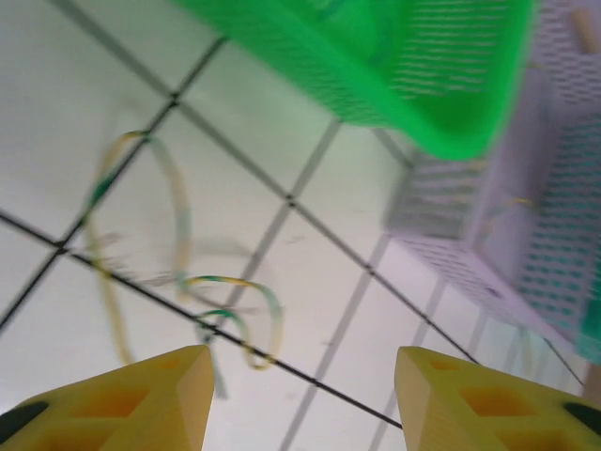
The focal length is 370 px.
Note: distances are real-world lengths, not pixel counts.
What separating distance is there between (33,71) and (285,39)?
120 millimetres

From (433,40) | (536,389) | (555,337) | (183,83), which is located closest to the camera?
(536,389)

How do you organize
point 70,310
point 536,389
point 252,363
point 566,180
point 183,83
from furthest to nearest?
1. point 566,180
2. point 252,363
3. point 183,83
4. point 70,310
5. point 536,389

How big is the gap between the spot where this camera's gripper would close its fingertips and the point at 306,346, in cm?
19.3

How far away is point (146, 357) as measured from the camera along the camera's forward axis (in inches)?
8.29

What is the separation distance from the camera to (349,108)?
237mm

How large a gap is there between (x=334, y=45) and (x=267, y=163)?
10.9 centimetres

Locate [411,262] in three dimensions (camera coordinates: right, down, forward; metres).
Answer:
(0.105, 0.033, 0.346)

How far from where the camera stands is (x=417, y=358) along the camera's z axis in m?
0.082

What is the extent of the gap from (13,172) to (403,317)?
307 mm

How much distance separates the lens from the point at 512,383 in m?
0.070

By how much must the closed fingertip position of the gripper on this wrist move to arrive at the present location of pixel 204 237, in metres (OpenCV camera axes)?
(-0.059, -0.028, 0.134)

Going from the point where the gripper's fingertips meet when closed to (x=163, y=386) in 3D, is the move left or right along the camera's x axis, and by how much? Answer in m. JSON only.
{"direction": "left", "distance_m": 0.027}

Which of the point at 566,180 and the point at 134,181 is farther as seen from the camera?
the point at 566,180

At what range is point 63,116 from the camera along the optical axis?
181 millimetres

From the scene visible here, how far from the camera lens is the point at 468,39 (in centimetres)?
26.3

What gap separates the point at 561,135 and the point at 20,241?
1.957 ft

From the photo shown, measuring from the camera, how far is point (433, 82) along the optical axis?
0.885ft

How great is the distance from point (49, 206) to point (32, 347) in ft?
0.226

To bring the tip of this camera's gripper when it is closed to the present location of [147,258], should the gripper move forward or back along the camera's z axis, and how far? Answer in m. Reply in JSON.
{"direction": "forward", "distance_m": 0.115}

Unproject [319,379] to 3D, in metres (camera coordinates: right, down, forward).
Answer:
(0.016, 0.118, 0.288)

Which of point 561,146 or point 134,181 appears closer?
point 134,181

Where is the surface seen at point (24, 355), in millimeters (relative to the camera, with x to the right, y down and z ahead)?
(-132, 62, 177)

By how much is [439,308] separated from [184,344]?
0.858 feet

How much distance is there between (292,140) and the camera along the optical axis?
0.262 meters

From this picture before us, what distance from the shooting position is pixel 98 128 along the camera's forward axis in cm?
19.1
